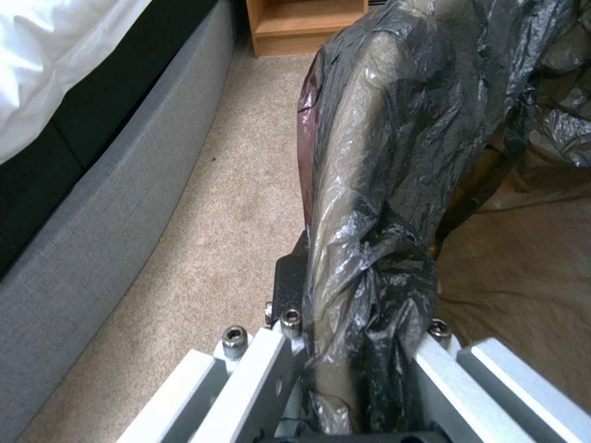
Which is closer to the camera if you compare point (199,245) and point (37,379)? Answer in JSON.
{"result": "point (37,379)"}
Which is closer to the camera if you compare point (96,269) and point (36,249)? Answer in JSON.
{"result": "point (36,249)"}
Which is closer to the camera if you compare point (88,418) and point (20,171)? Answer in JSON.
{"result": "point (20,171)"}
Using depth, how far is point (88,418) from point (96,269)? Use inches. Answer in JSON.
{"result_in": 7.6}
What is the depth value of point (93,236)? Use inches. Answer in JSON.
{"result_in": 21.2}
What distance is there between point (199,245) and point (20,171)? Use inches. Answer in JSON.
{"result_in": 13.0}
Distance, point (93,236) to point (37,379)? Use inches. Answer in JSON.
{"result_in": 7.5}
